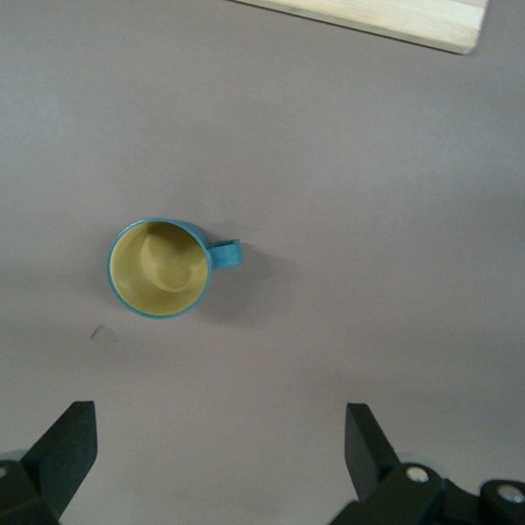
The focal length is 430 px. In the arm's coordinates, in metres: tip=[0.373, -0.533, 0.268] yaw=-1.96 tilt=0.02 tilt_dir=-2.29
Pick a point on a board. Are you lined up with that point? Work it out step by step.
Board: at (442, 24)
Where the gripper would land: (233, 302)
Gap right in the picture: about 0.202 m
Gap up in the picture: about 0.263 m
Picture right, in the arm's axes = (cos(yaw), sin(yaw)) = (cos(-1.96), sin(-1.96)) = (-0.379, -0.925)
Picture up, in the arm's axes = (-sin(yaw), cos(yaw)) = (0.925, -0.379)
Move = gap right * picture right + gap up * picture up = 0.202 * (-0.379, -0.925) + 0.263 * (0.925, -0.379) = (0.167, -0.287) m
New position = tip + move = (0.373, -0.533) + (0.167, -0.287) = (0.540, -0.820) m
Distance to move = sqrt(0.167^2 + (-0.287)^2) = 0.332 m
Lined up (within 0.02 m)? 0.332 >= 0.02, so no
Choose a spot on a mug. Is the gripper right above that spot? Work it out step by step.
Mug: at (162, 259)
Where the gripper would land: (233, 302)
Gap right in the picture: about -0.072 m
Gap up in the picture: about 0.046 m
Picture right, in the arm's axes = (cos(yaw), sin(yaw)) = (cos(-1.96), sin(-1.96)) = (-0.379, -0.925)
Picture up, in the arm's axes = (-sin(yaw), cos(yaw)) = (0.925, -0.379)
Move = gap right * picture right + gap up * picture up = -0.072 * (-0.379, -0.925) + 0.046 * (0.925, -0.379) = (0.070, 0.049) m
New position = tip + move = (0.373, -0.533) + (0.070, 0.049) = (0.443, -0.484) m
Distance to move = sqrt(0.070^2 + 0.049^2) = 0.085 m
Lined up (within 0.02 m)? 0.085 >= 0.02, so no
